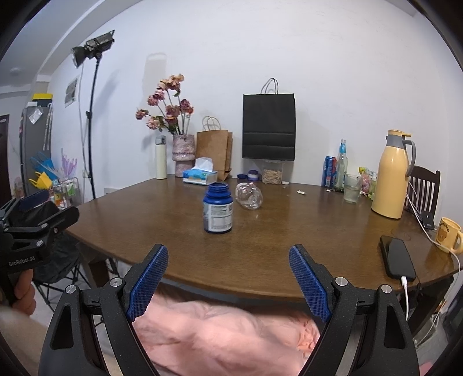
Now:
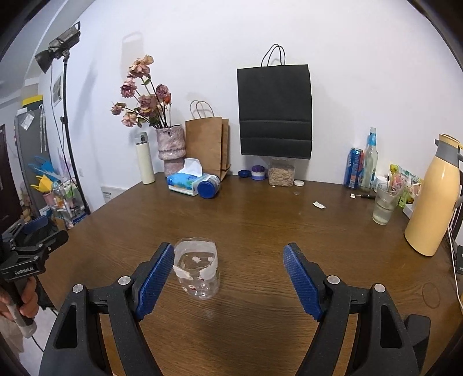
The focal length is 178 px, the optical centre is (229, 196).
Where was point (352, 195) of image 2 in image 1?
[328, 190]
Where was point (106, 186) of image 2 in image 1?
[109, 188]
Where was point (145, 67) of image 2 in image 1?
[178, 83]
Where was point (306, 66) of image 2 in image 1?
[292, 94]
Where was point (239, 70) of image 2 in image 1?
[244, 95]
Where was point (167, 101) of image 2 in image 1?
[190, 112]
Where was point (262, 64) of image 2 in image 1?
[261, 92]
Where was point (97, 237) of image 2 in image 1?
[126, 202]
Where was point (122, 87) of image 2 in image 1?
[154, 95]
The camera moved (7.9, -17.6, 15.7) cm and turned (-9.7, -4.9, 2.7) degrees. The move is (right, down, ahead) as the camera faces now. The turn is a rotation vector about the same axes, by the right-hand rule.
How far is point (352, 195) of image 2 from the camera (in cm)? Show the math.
In image 1: (328, 190)
Lens distortion: too large to triangulate
Depth by eye ≈ 55.7 cm
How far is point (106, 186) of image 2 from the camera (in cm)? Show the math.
In image 1: (109, 188)
Lens distortion: too large to triangulate
Depth by eye ≈ 120.8 cm
